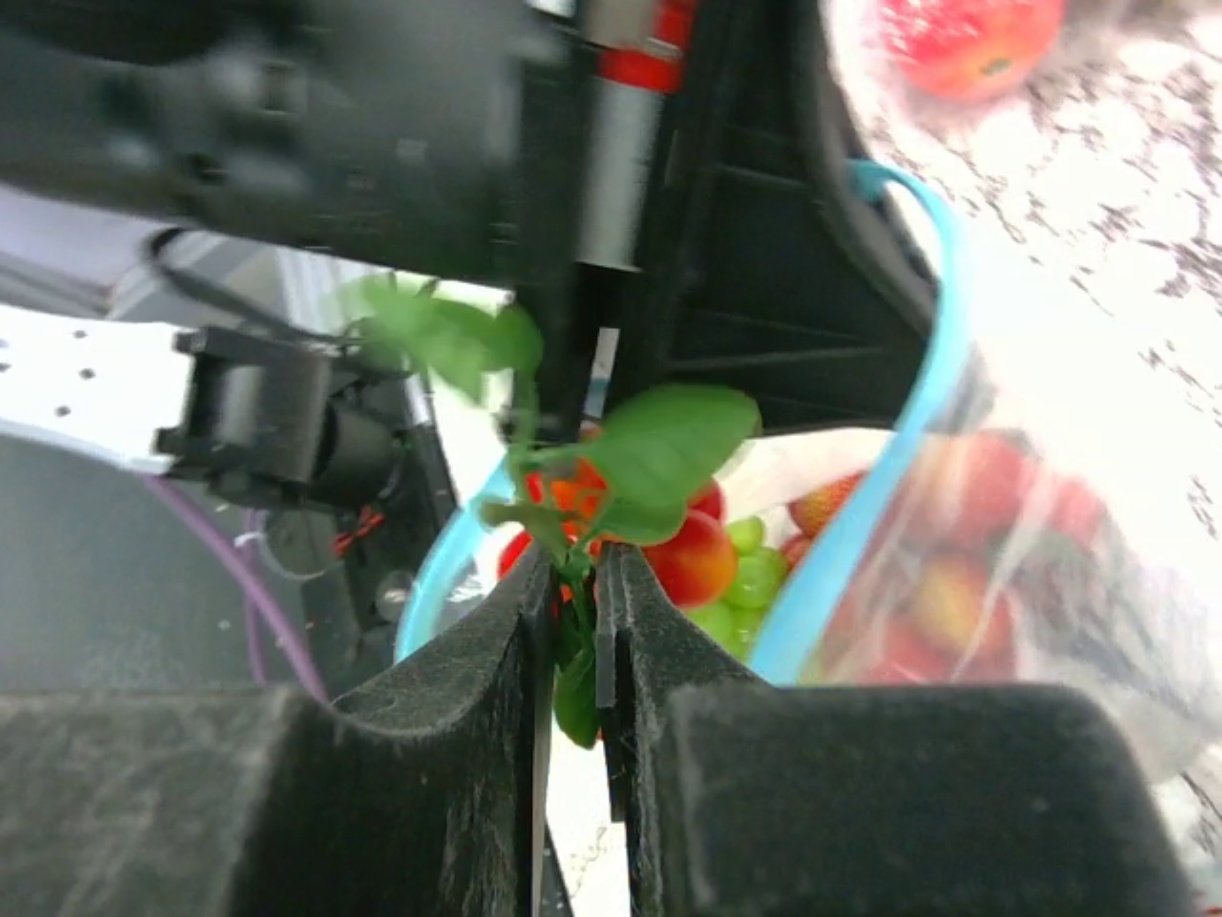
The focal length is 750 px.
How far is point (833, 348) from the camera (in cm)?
14.9
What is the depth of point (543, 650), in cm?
10.5
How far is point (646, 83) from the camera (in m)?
0.093
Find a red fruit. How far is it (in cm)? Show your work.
Pixel: (961, 48)
Edge pixels: (888, 50), (1047, 50)
Size in the image = 1047 − 888 = 159 px
True size ≈ 7.3 cm
Depth = focal length × true size / size in the image = 750 × 7.3 / 159 = 34.4 cm
